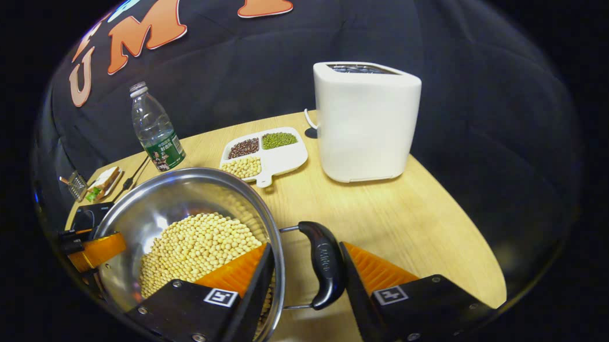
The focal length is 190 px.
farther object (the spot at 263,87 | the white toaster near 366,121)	the spot at 263,87
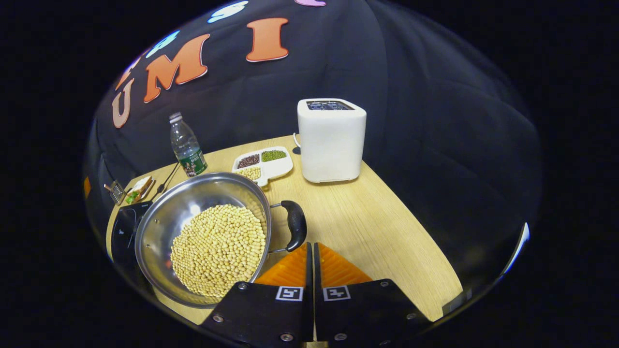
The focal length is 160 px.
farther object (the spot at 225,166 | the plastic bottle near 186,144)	the spot at 225,166
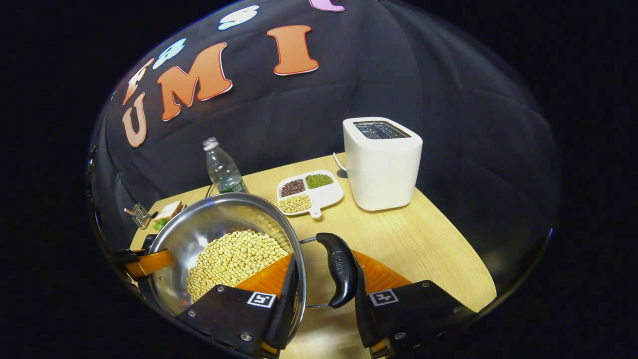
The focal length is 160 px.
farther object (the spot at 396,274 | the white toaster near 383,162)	the white toaster near 383,162
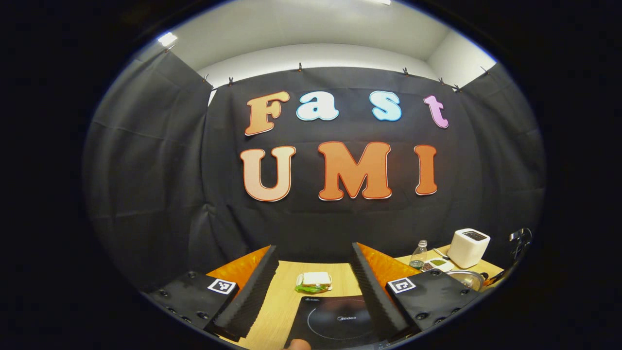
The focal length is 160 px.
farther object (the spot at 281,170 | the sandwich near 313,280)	the spot at 281,170
